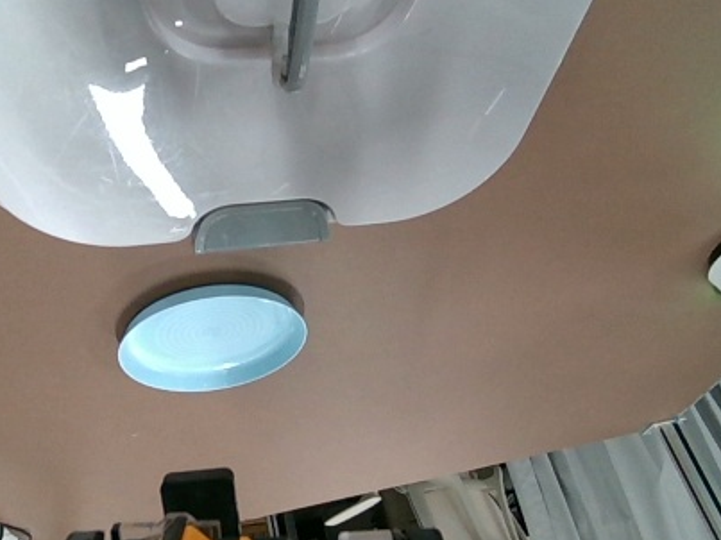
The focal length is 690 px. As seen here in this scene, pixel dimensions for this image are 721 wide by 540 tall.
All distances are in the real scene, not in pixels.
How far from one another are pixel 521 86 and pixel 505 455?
1.053 m

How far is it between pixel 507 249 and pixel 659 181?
0.145 meters

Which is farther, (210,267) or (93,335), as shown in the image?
(93,335)

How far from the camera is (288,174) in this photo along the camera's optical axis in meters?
0.290

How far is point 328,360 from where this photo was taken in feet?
2.546

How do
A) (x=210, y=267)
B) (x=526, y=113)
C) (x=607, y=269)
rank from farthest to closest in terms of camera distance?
(x=607, y=269) → (x=210, y=267) → (x=526, y=113)

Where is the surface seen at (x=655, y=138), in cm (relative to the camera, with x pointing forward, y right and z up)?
(59.9, 24.2, 10.8)

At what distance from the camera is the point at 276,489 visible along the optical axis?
110.7cm

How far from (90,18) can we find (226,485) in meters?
0.153

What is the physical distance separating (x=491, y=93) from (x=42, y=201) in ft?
0.597

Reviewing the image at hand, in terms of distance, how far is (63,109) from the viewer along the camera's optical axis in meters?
0.234

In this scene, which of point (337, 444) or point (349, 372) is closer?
point (349, 372)

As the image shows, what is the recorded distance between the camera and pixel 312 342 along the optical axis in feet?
2.404

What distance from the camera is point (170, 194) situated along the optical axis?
279 mm

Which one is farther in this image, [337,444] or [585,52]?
[337,444]

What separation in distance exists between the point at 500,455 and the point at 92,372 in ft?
2.592

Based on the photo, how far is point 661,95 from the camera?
0.557m

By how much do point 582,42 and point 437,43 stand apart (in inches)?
10.79

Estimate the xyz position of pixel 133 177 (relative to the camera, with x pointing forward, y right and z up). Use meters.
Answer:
(0.267, -0.089, 0.036)

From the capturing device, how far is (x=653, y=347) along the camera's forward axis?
97.7 centimetres

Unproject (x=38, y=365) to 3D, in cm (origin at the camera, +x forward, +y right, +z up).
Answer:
(64.2, -31.3, -9.3)

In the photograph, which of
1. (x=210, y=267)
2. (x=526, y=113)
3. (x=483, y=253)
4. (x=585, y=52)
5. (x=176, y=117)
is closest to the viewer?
(x=176, y=117)

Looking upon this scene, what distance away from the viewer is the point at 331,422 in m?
0.927
